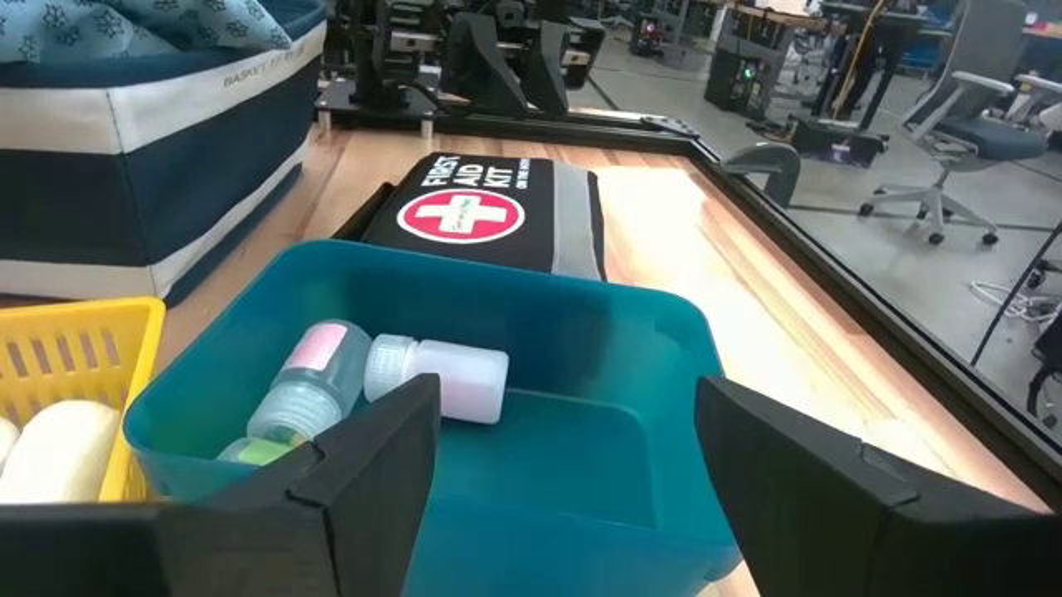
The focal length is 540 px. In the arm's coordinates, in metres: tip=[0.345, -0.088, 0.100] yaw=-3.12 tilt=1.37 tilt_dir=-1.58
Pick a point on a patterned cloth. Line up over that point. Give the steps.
Patterned cloth: pixel (53, 30)
Where the gripper would land: below the image
Error right in the image ~ -0.192 m
Error up in the image ~ 0.139 m
Image right, in the arm's axes = (cos(yaw), sin(yaw)) = (cos(-3.12), sin(-3.12)) = (-1.000, -0.022)
Image up, in the arm's axes = (-sin(yaw), cos(yaw)) = (0.022, -1.000)
Move = error right * image right + error up * image up = -0.192 * (-1.000, -0.022) + 0.139 * (0.022, -1.000) = (0.195, -0.135) m
Goal = tip + move = (0.345, -0.088) + (0.195, -0.135) = (0.540, -0.223) m
Distance to move = sqrt(0.195**2 + (-0.135)**2) = 0.237 m
Already lined up (within 0.02 m)? 0.237 >= 0.02, so no
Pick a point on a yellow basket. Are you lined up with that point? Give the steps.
Yellow basket: pixel (78, 347)
Where the gripper would land: below the image
Error right in the image ~ -0.171 m
Error up in the image ~ 0.080 m
Image right, in the arm's axes = (cos(yaw), sin(yaw)) = (cos(-3.12), sin(-3.12)) = (-1.000, -0.022)
Image up, in the arm's axes = (-sin(yaw), cos(yaw)) = (0.022, -1.000)
Move = error right * image right + error up * image up = -0.171 * (-1.000, -0.022) + 0.080 * (0.022, -1.000) = (0.173, -0.076) m
Goal = tip + move = (0.345, -0.088) + (0.173, -0.076) = (0.518, -0.164) m
Distance to move = sqrt(0.173**2 + (-0.076)**2) = 0.189 m
Lined up (within 0.02 m)? 0.189 >= 0.02, so no
